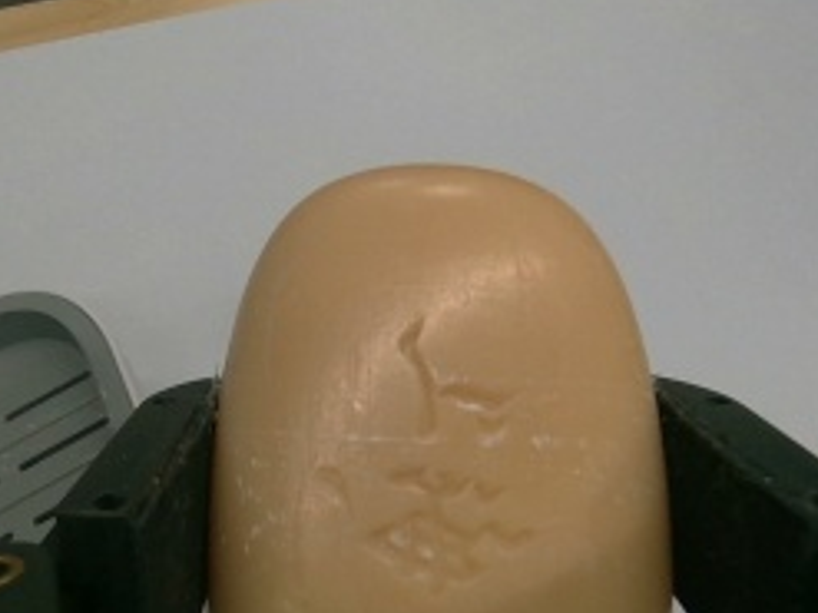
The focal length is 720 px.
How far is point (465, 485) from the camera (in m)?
0.077
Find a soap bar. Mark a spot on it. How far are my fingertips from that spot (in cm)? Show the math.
Where the fingertips would meet: pixel (415, 435), depth ~ 11.4 cm
Soap bar: pixel (438, 564), depth ~ 7.5 cm
Ahead = object depth - fingertip depth = 7.5 - 11.4 = -3.9 cm
Right of the fingertips ~ -0.1 cm
Down from the fingertips ~ 1.1 cm
Distance = sqrt(ahead**2 + right**2 + down**2) = sqrt((-3.9)**2 + (-0.1)**2 + 1.1**2) = 4.1 cm
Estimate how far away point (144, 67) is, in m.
0.341
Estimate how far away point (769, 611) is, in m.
0.071
